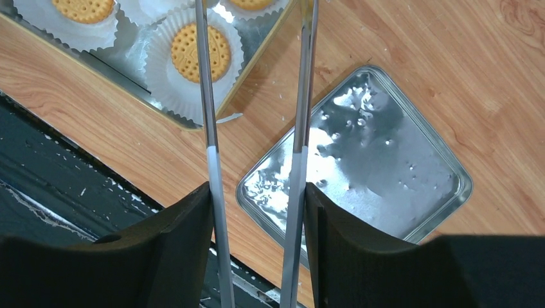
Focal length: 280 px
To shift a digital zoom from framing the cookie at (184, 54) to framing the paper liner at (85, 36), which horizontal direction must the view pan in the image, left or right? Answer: Left.
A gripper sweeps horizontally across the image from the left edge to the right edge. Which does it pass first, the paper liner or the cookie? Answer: The paper liner.
